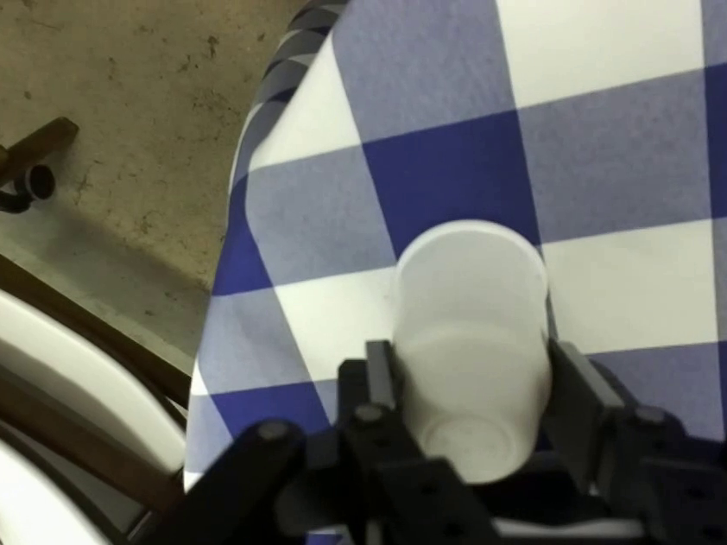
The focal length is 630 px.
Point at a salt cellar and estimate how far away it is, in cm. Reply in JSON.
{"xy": [474, 336], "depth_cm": 15.4}
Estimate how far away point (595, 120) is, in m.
0.167
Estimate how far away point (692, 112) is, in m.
0.160
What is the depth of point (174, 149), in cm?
127.0
